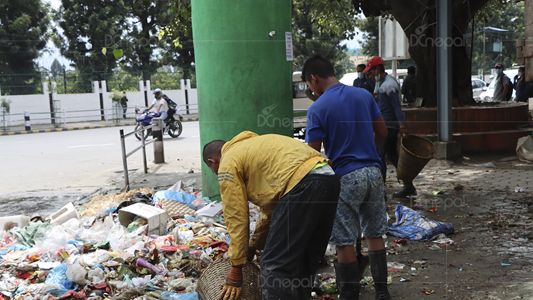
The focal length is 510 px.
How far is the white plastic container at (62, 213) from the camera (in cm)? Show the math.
Endpoints: (49, 222), (77, 212)
True span ≈ 32.8 cm
Apparent span = √((77 − 49)² + (222 − 212)²) = 30 px
Distance = focal length × true span ÷ apparent span = 510 × 32.8 ÷ 30 = 557.6 cm
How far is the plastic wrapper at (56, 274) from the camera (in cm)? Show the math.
Endpoints: (45, 278), (67, 278)
True span ≈ 17.3 cm
Apparent span = 67 − 45 = 22 px
Distance = focal length × true span ÷ apparent span = 510 × 17.3 ÷ 22 = 401.0 cm
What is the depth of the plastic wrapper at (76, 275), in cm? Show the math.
Endpoints: (65, 272), (87, 272)
True span ≈ 16.7 cm
Apparent span = 87 − 65 = 22 px
Distance = focal length × true span ÷ apparent span = 510 × 16.7 ÷ 22 = 387.1 cm
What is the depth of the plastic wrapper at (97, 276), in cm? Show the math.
Endpoints: (87, 276), (105, 276)
True span ≈ 13.6 cm
Apparent span = 105 − 87 = 18 px
Distance = focal length × true span ÷ apparent span = 510 × 13.6 ÷ 18 = 385.3 cm
